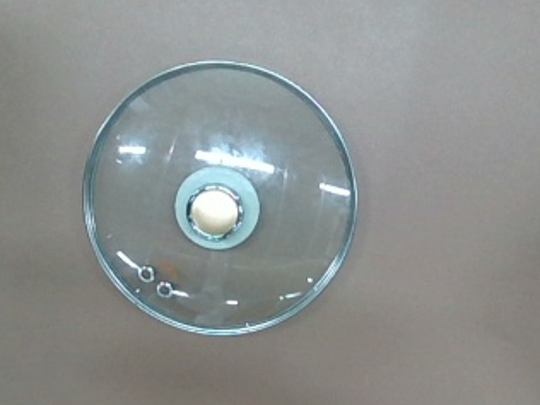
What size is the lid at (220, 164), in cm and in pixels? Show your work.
True span ≈ 24.0 cm
Endpoints: (220, 62), (220, 334)
Apparent span = 334 − 62 = 272 px
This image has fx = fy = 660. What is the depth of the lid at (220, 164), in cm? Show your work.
Depth = focal length × true span / apparent span = 660 × 24.0 / 272 = 58.2 cm
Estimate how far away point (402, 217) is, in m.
0.592
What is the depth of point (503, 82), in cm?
57.0
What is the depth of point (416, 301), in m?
0.607
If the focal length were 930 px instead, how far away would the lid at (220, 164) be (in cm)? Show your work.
Depth = focal length × true span / apparent span = 930 × 24.0 / 272 = 82.1 cm
